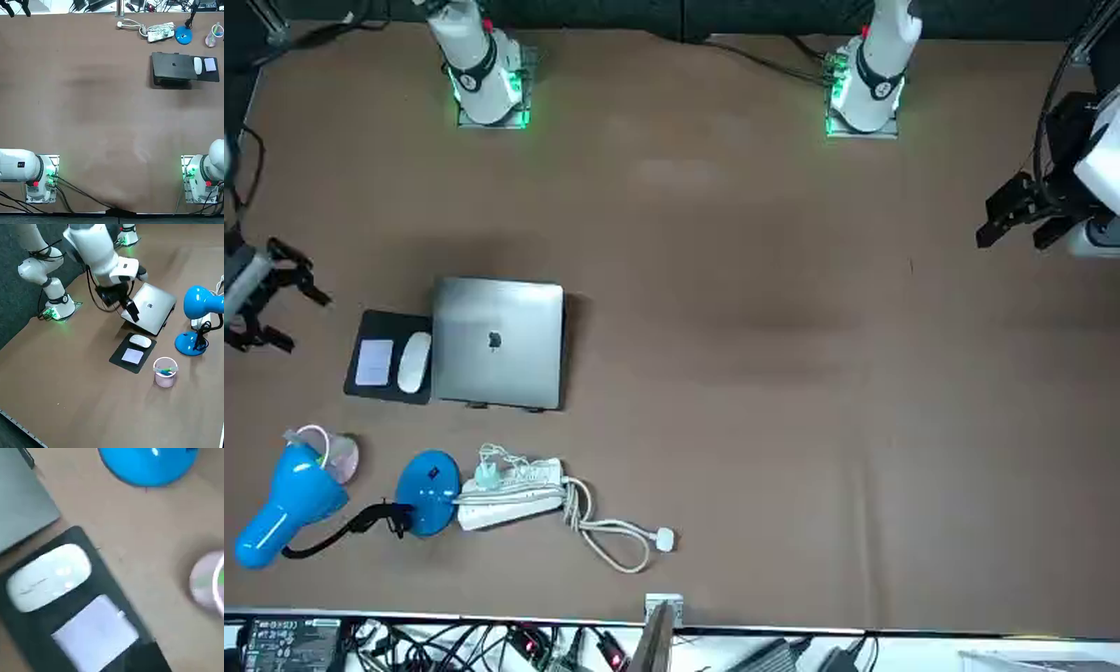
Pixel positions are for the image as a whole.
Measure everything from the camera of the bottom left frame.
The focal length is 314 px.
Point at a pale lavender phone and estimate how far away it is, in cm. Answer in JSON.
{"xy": [95, 634], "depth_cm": 40.0}
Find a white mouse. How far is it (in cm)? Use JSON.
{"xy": [48, 575], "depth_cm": 39.3}
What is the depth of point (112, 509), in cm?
42.3
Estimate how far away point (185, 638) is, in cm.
40.3
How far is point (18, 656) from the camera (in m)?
0.410
